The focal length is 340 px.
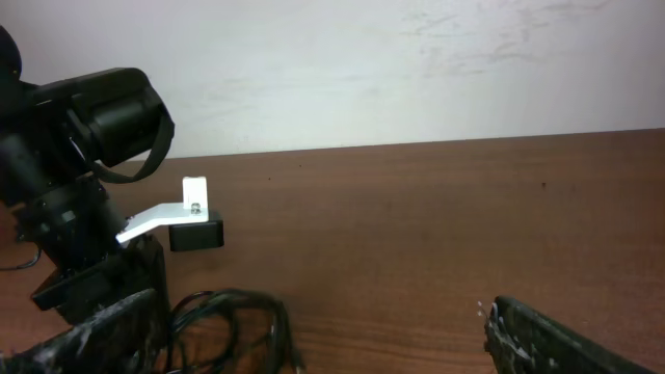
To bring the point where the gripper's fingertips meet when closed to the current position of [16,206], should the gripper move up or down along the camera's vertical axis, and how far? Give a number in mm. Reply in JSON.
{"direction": "up", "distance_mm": 22}

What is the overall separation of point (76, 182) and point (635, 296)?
435mm

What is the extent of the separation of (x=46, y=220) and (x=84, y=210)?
0.069ft

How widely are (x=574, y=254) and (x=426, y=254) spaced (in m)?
0.138

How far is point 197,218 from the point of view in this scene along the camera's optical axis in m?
0.272

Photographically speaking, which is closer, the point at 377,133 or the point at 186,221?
the point at 186,221

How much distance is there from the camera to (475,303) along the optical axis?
0.958 ft

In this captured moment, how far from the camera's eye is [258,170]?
1.988 ft

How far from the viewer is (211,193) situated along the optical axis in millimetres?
560

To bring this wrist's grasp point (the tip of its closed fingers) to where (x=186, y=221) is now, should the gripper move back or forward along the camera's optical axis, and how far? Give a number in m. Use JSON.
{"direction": "forward", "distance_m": 0.175}

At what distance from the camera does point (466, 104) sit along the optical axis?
55.9 cm

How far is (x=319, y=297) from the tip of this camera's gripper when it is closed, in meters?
0.242

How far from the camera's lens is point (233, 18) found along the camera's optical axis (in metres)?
0.568

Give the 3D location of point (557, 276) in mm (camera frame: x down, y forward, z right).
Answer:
(82, 303, 206)

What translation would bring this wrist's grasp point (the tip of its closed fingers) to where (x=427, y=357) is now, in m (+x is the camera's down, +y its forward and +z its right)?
(0.096, 0.162, 0.075)

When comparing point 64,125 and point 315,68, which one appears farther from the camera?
point 315,68

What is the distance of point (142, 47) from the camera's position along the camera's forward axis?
62.7 cm

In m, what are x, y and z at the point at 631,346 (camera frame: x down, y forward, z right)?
(0.115, 0.240, 0.216)

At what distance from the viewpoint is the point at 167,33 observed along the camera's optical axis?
1.985ft

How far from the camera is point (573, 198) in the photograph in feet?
1.302

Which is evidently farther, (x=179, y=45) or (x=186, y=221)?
(x=179, y=45)

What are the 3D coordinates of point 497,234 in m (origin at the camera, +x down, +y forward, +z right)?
(0.052, 0.365, 0.182)

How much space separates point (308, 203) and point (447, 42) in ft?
1.077

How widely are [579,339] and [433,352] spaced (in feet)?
0.711

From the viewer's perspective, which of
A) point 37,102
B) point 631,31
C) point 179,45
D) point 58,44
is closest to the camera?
point 37,102

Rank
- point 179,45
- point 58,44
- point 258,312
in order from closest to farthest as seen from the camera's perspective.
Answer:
1. point 258,312
2. point 179,45
3. point 58,44

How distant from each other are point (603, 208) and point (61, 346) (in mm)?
473
